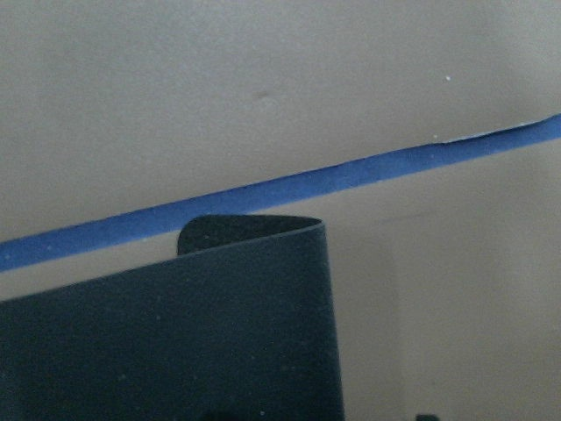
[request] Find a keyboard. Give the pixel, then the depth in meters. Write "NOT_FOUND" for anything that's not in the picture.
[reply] NOT_FOUND
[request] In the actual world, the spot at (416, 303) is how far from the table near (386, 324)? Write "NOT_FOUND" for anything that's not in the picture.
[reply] 0.015m
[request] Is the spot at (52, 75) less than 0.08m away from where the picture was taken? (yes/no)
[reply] no
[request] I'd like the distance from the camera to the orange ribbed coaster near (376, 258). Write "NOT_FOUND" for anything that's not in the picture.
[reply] NOT_FOUND
